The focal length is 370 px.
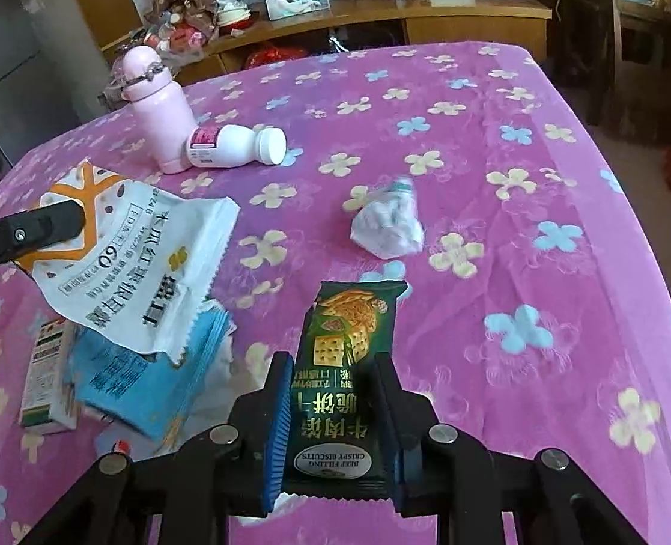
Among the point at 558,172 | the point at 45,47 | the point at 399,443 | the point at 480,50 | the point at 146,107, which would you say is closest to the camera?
the point at 399,443

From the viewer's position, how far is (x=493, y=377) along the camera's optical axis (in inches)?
7.61

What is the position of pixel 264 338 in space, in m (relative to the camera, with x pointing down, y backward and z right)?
(0.045, -0.244, -0.048)

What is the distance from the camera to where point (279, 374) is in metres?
0.105

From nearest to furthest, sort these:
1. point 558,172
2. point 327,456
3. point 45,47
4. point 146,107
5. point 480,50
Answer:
point 327,456, point 558,172, point 146,107, point 480,50, point 45,47

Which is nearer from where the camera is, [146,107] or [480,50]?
[146,107]

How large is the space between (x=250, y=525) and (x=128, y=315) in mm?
129

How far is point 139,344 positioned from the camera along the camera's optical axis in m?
0.139

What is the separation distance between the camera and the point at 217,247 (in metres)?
0.161

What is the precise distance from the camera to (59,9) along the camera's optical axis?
1.223m

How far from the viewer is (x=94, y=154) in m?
0.597

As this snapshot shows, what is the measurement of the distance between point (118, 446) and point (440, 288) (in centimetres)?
23.6

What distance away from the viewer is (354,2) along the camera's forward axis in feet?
3.984

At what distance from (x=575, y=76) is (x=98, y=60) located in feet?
7.953

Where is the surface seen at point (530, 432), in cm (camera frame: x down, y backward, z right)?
(8.6, -16.7, 10.6)

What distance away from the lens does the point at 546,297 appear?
21.7cm

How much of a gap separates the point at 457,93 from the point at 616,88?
3.153 ft

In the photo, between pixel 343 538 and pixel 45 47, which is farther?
pixel 45 47

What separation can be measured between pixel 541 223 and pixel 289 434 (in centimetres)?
25.0

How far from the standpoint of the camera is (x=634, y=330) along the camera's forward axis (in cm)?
18.3

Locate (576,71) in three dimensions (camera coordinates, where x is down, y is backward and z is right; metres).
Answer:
(-0.852, -1.164, 1.038)

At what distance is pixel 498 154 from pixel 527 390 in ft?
0.772

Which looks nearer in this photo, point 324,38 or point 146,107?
point 146,107
